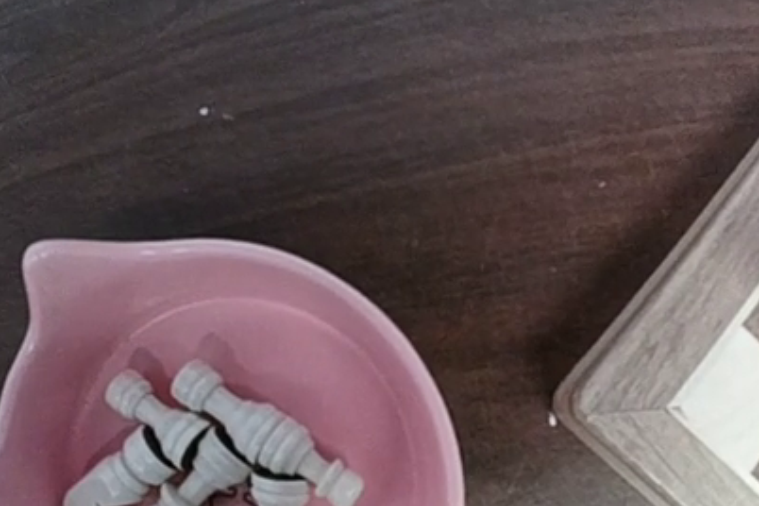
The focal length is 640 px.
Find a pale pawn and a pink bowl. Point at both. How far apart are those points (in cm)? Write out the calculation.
Pale pawn: pixel (274, 442), depth ≈ 15.8 cm
Pink bowl: pixel (295, 342), depth ≈ 17.7 cm
Difference in the image plane ≈ 2.5 cm
Depth difference = 17.7 − 15.8 = 1.9 cm
Total distance = √(difference in the image plane² + depth difference²) = √(2.5² + 1.9²) = 3.1 cm
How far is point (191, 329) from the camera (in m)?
0.176
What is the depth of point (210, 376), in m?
0.164
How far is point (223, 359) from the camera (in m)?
0.176
